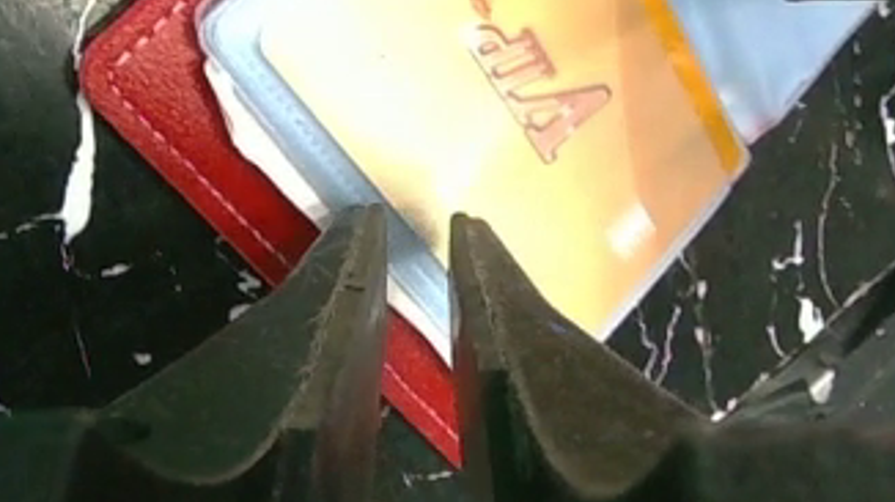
Taken left-right from the claw, the tan-orange credit card is located 1.1 cm to the right.
The camera is separated from the tan-orange credit card by 15.3 cm.
